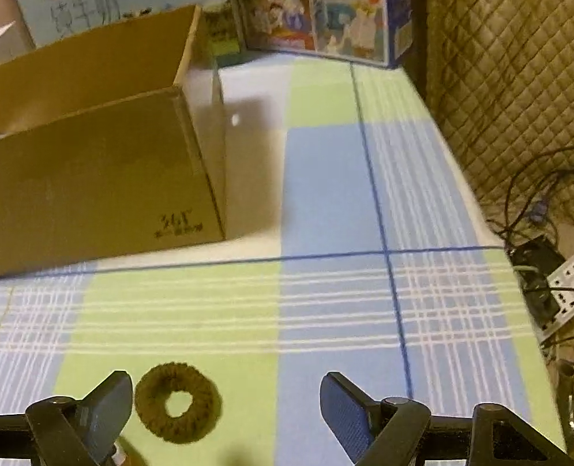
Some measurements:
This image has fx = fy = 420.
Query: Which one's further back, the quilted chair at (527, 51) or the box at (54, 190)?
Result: The quilted chair.
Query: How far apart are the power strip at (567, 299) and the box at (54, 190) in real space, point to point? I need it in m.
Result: Approx. 0.649m.
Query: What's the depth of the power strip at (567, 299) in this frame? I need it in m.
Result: Approx. 0.537m.
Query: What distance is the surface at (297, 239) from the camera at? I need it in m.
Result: Approx. 0.316m.
